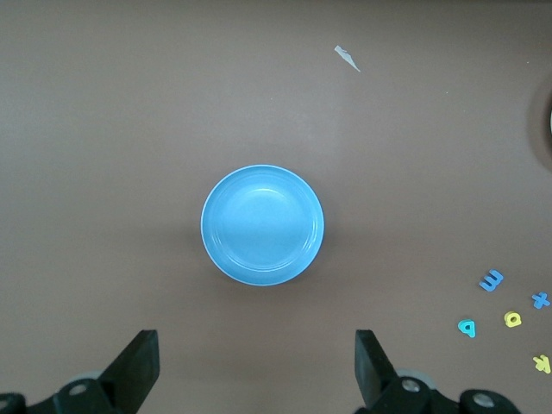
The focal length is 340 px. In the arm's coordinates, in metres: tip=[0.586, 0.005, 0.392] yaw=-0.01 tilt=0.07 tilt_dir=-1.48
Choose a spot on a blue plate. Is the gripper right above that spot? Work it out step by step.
Blue plate: at (262, 223)
Where the gripper would land: (270, 212)
Error right in the picture: about -0.015 m
Error up in the picture: about -0.018 m
Picture right, in the arm's axes = (cos(yaw), sin(yaw)) = (cos(-0.01), sin(-0.01)) = (1.000, -0.010)
Picture up, in the arm's axes = (-sin(yaw), cos(yaw)) = (0.010, 1.000)
Move = error right * picture right + error up * picture up = -0.015 * (1.000, -0.010) + (-0.018) * (0.010, 1.000) = (-0.015, -0.018) m
Target = tip + move = (0.586, 0.005) + (-0.015, -0.018) = (0.571, -0.013) m
Distance to move = sqrt((-0.015)^2 + (-0.018)^2) = 0.023 m
Lined up (within 0.02 m)? 0.023 >= 0.02, so no
